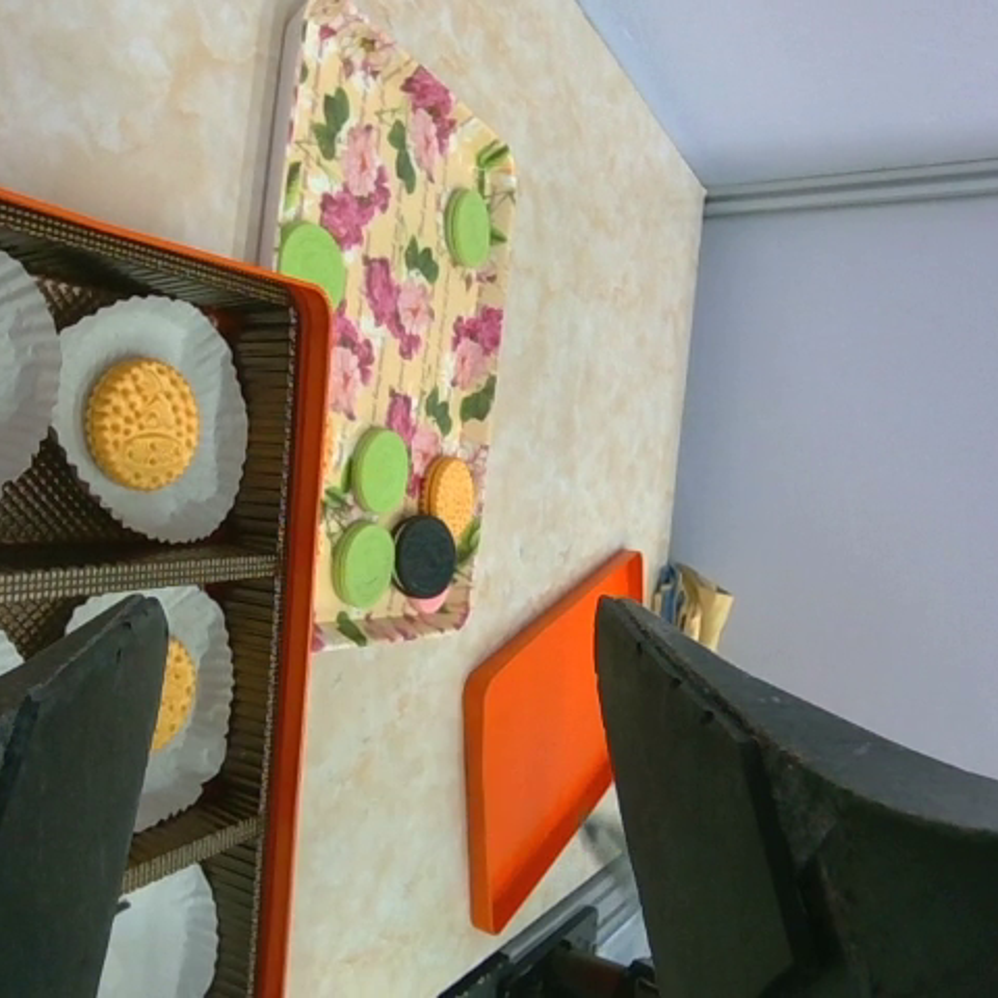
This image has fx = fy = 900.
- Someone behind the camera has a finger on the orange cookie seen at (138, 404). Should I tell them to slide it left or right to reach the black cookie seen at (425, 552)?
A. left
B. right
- B.
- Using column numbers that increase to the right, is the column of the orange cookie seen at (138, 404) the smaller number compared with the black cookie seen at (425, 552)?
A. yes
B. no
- A.
